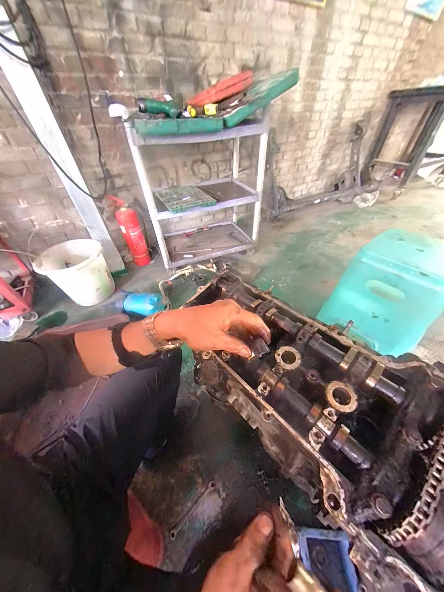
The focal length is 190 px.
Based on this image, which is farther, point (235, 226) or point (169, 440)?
point (235, 226)

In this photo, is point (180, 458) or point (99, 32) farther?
point (99, 32)

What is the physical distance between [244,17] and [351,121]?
1.377 m

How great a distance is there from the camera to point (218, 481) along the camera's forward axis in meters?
0.610

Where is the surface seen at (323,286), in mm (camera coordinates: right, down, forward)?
(647, -60, 1215)

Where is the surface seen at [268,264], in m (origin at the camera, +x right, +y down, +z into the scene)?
(0.337, -0.229, 1.380)

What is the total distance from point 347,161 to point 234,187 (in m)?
1.579

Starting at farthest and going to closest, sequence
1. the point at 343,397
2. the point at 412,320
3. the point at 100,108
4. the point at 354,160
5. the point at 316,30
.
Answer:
the point at 354,160
the point at 316,30
the point at 100,108
the point at 412,320
the point at 343,397

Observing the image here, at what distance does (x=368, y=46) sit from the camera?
1639 millimetres

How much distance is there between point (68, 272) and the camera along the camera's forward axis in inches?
38.56

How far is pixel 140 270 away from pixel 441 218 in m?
2.736

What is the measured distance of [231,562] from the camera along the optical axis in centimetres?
19.4

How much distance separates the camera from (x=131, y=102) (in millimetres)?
1055

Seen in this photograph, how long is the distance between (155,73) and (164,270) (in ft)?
3.455

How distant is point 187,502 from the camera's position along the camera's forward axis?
1.897ft

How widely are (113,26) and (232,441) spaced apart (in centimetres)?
180.9

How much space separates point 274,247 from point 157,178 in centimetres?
100.2

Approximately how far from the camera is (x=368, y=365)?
0.901 feet

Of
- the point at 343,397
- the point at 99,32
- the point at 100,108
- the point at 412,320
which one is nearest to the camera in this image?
the point at 343,397

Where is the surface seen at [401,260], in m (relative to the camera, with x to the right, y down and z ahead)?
(0.609, -0.120, 0.649)

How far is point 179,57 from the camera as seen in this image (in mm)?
1076

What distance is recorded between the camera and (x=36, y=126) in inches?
33.48

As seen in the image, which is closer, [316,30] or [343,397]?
[343,397]
